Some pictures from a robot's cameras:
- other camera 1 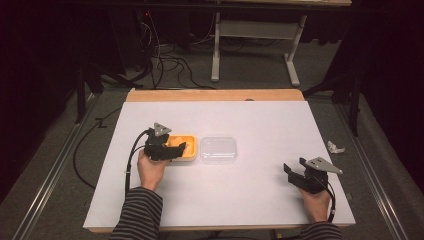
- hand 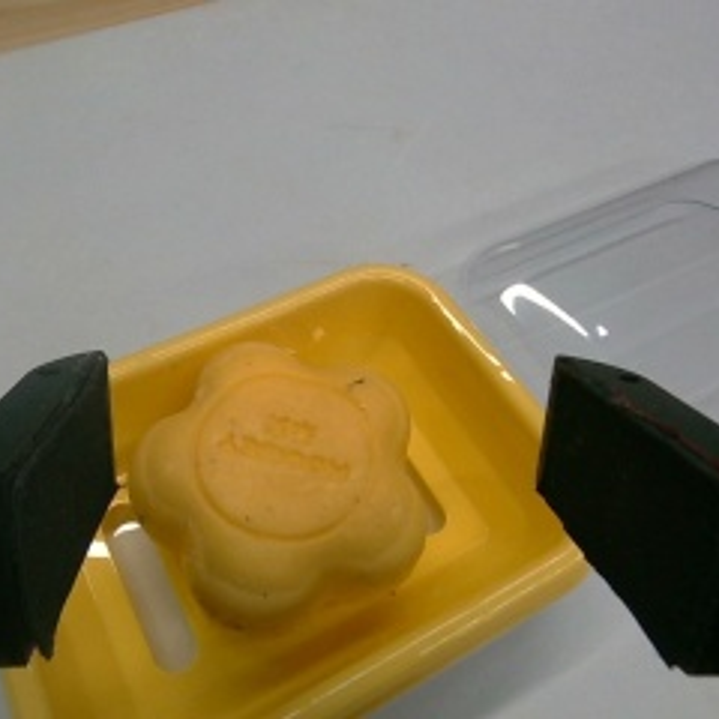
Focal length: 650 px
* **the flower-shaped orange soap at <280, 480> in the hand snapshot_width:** 6 centimeters
